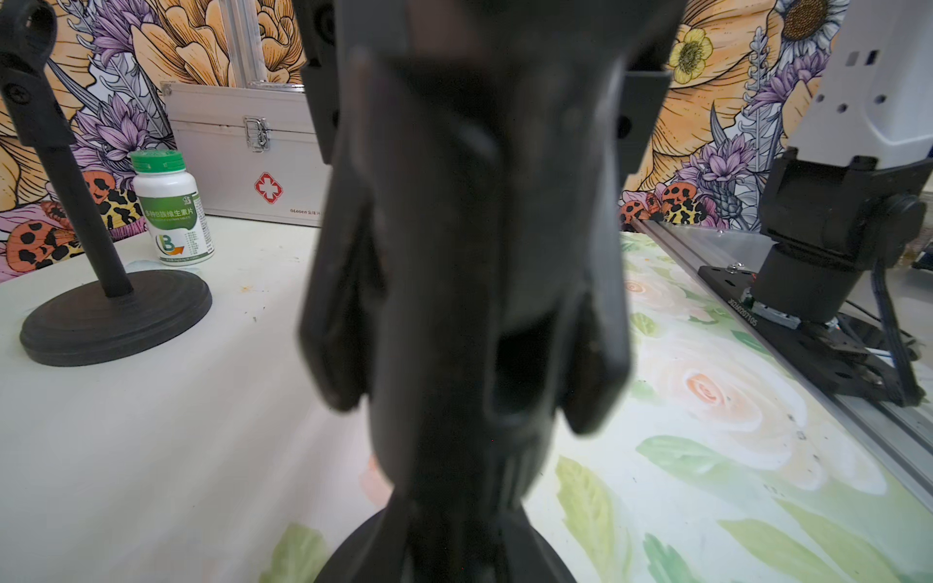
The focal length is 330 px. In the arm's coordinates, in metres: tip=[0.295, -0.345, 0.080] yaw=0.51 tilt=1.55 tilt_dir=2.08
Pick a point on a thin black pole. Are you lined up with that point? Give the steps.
Thin black pole: pixel (114, 288)
Spot straight below the gripper: below the image
Offset right in the image: about -0.279 m
Offset up in the image: about 0.175 m
Image right, in the arm's axes = (cos(yaw), sin(yaw)) = (cos(0.51), sin(0.51)) = (0.873, 0.488)
Image up, in the arm's axes = (-sin(yaw), cos(yaw)) = (-0.488, 0.873)
Move = offset right * image right + offset up * image up = -0.279 * (0.873, 0.488) + 0.175 * (-0.488, 0.873) = (-0.329, 0.017) m
New position = tip + move = (0.295, -0.345) + (-0.329, 0.017) = (-0.034, -0.328) m
Distance to move = sqrt((-0.329)^2 + 0.017^2) = 0.329 m
Lined up (within 0.02 m)? 0.329 >= 0.02, so no
